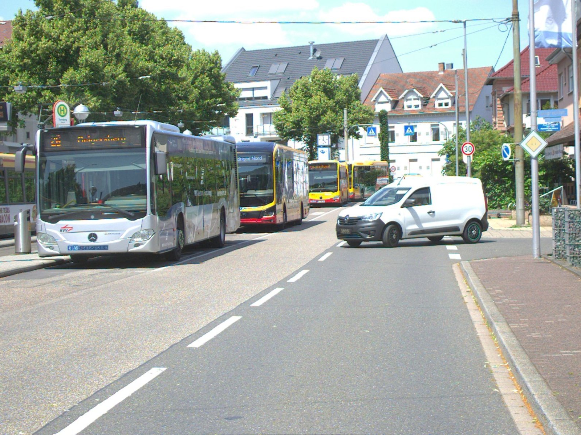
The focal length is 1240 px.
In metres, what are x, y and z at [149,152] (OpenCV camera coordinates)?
(-2.86, -1.30, 25.18)

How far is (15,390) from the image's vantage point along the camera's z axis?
31.2ft

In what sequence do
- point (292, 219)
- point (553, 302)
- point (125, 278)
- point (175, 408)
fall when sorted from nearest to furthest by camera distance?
1. point (175, 408)
2. point (553, 302)
3. point (125, 278)
4. point (292, 219)

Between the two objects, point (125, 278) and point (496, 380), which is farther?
point (125, 278)

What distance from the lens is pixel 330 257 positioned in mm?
27484

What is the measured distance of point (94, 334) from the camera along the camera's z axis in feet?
42.7

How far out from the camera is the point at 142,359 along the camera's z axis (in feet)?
36.6

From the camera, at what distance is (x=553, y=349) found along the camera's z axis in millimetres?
11297

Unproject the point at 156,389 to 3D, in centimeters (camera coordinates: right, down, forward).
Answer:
(-102, 131, 948)

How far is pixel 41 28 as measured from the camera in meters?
68.4

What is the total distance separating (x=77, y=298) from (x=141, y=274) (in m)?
5.27

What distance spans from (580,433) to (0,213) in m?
34.6

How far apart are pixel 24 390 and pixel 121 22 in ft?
206

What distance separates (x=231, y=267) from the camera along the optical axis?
24346 mm

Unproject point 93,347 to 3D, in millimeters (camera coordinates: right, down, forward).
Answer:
(-1888, 1244, 11934)

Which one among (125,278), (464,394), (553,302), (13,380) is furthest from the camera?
(125,278)

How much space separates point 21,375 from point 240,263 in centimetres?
1547

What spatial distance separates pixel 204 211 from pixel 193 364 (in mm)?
18680

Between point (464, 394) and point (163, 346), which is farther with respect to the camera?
point (163, 346)

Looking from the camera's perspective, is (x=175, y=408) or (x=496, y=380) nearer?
(x=175, y=408)

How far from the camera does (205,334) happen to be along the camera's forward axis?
1308 centimetres

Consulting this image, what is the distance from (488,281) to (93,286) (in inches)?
248

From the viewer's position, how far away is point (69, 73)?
68.4 m
